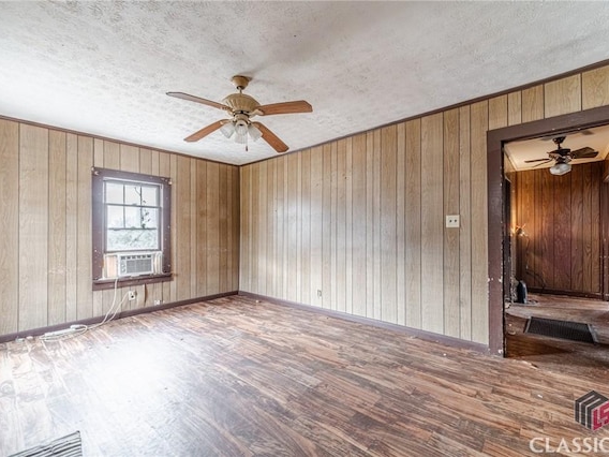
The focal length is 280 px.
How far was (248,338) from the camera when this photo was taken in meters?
3.43

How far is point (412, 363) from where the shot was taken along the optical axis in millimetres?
2664

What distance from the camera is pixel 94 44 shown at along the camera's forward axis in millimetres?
2200

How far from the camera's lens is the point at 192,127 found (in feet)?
12.5

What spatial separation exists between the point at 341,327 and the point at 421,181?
212cm

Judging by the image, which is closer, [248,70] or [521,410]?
[521,410]

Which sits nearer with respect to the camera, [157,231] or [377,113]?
[377,113]

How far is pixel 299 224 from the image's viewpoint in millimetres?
4792

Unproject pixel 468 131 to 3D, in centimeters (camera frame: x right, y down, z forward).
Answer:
(177, -104, 298)

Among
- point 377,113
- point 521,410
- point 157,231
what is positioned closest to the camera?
point 521,410

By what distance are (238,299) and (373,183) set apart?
338cm

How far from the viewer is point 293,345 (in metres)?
3.17

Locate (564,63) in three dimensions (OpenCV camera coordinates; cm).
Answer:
(216, -137, 225)

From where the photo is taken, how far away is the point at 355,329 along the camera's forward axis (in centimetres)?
365

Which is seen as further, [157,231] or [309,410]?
[157,231]

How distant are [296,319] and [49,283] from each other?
3231mm

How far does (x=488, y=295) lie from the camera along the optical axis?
281cm

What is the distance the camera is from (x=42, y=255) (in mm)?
3797

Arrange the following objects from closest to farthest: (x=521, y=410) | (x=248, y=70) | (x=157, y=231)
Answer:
(x=521, y=410) < (x=248, y=70) < (x=157, y=231)

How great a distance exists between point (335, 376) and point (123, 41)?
3106 millimetres

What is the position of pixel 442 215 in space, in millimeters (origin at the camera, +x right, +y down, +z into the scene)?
(1576, -150, 3159)

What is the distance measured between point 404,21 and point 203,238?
4.62m

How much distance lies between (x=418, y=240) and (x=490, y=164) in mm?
1101
